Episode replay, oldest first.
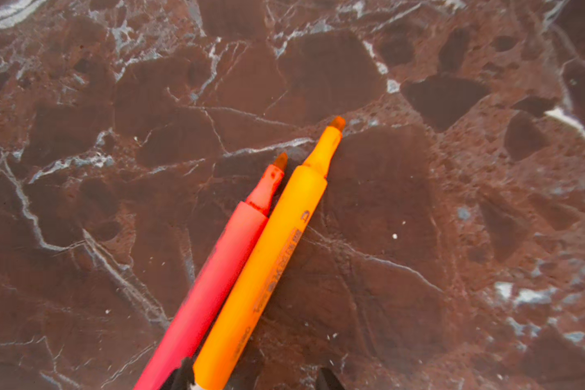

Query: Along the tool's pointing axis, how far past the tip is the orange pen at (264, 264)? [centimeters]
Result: 3.3 cm.
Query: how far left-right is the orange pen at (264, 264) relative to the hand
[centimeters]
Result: 0.6 cm to the right.
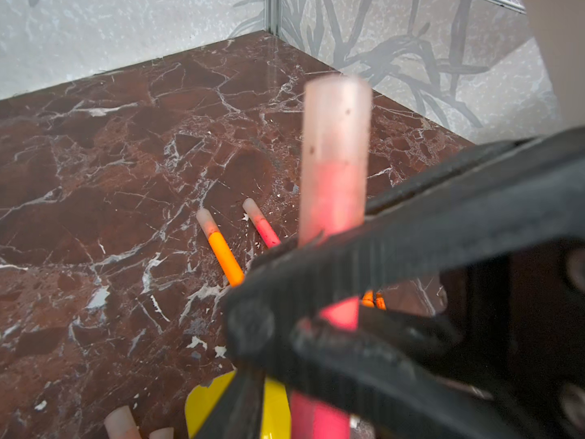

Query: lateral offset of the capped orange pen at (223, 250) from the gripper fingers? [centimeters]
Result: 9.5 cm to the left.
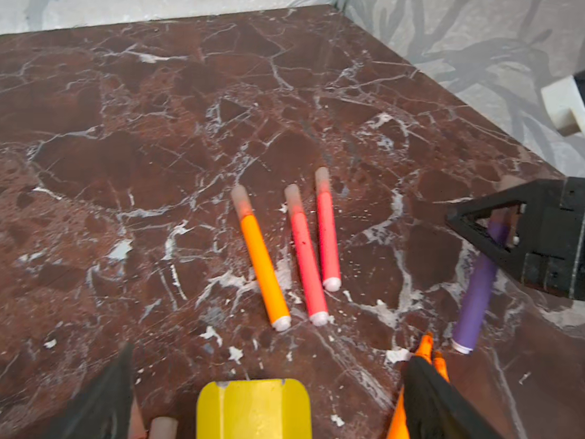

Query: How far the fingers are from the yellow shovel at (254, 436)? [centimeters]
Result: 16.0 cm.
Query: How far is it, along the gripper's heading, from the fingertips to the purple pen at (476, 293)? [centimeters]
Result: 14.7 cm.
